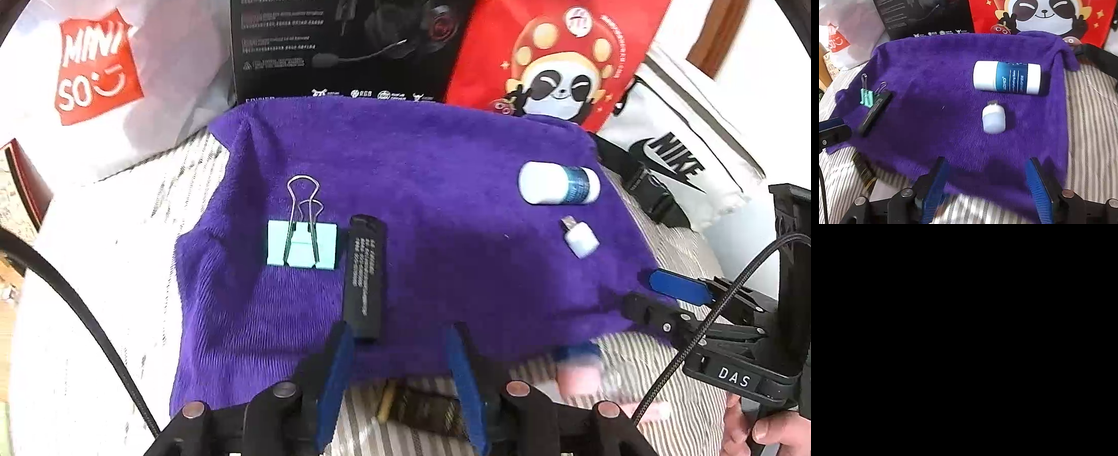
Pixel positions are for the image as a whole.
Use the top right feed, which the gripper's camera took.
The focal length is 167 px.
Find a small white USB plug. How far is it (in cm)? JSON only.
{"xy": [993, 119], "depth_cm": 15.9}
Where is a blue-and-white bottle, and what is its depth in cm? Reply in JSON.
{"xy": [1006, 79], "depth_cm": 17.5}
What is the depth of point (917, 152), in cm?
17.0
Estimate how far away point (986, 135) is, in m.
0.17
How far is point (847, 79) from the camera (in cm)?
30.2
